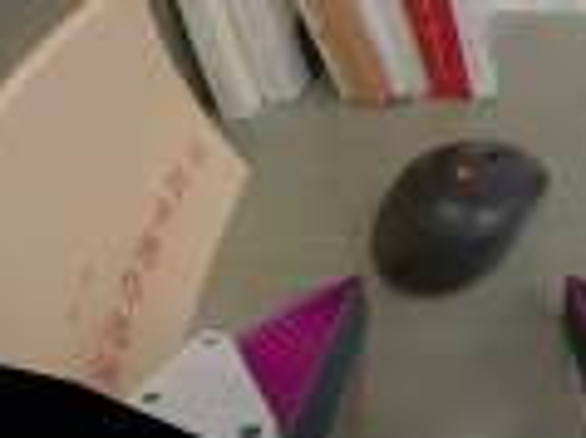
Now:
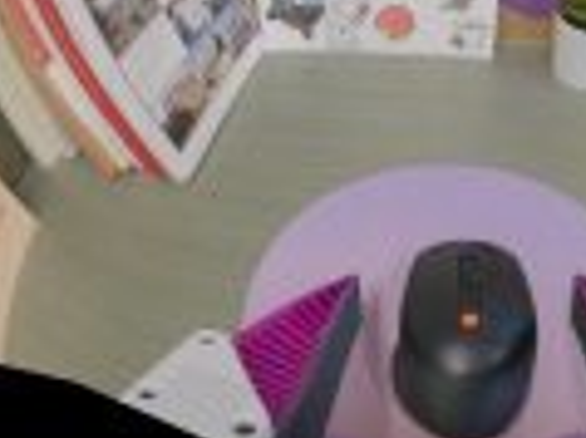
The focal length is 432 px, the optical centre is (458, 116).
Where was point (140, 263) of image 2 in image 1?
hidden
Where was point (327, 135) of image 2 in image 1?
out of view
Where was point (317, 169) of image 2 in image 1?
out of view
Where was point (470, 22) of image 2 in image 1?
out of view
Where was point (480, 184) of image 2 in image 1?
out of view
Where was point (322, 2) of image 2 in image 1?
out of view
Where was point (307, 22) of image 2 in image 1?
out of view
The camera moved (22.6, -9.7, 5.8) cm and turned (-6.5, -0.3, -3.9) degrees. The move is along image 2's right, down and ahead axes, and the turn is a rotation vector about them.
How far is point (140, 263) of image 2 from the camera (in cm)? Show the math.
In image 1: hidden, so can't triangulate
Depth by eye ≈ 21.8 cm
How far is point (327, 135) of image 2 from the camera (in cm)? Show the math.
In image 1: out of view, so can't triangulate
Depth by eye ≈ 30.7 cm
